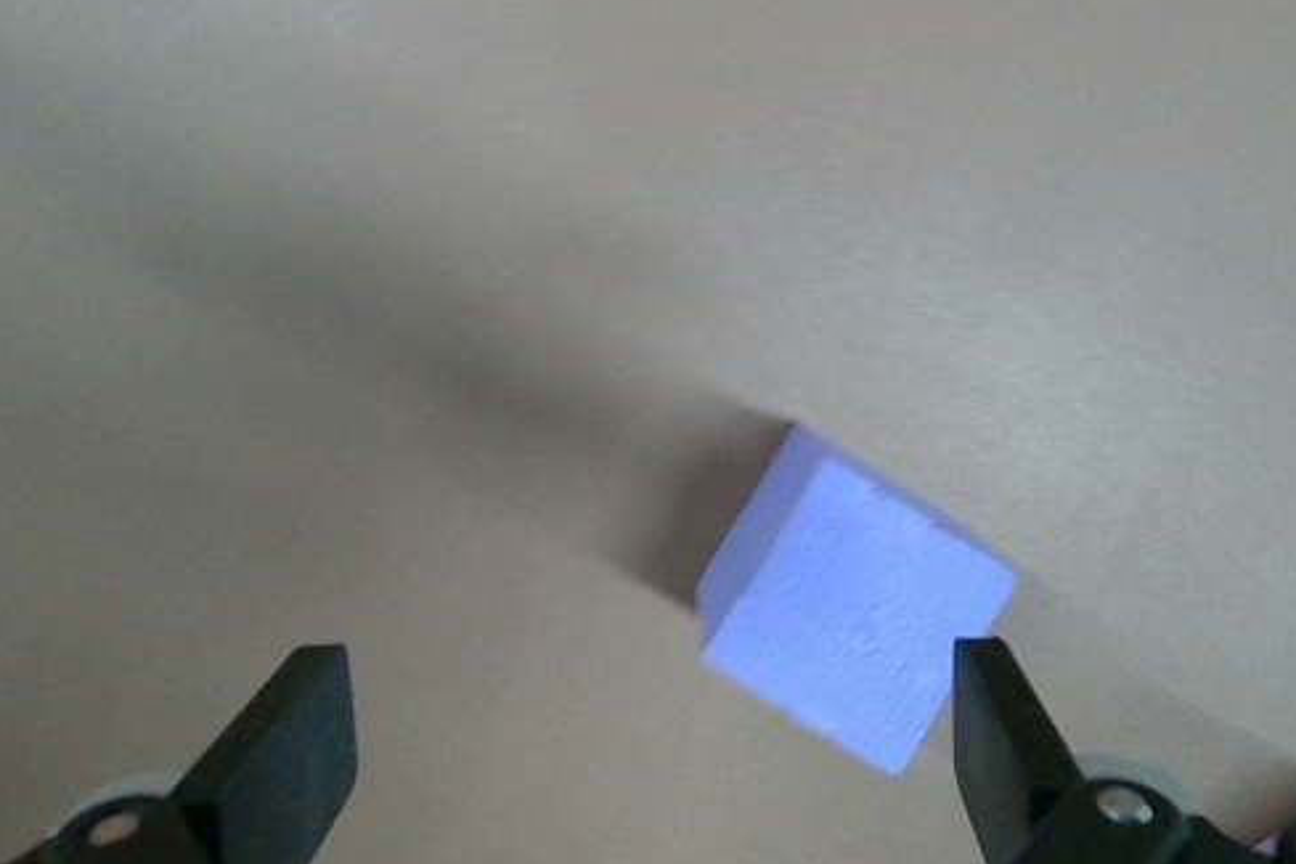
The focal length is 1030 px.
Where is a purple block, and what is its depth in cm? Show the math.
Location: (841, 587)
Endpoints: (780, 710), (911, 495)
Size in pixels = √((911 − 780)² + (710 − 495)²) = 252 px
Actual size ≈ 6.3 cm
Depth = focal length × actual size / size in pixels = 1030 × 6.3 / 252 = 25.8 cm
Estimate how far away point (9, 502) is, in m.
0.303
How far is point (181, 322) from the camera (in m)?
0.306
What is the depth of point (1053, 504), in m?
0.315
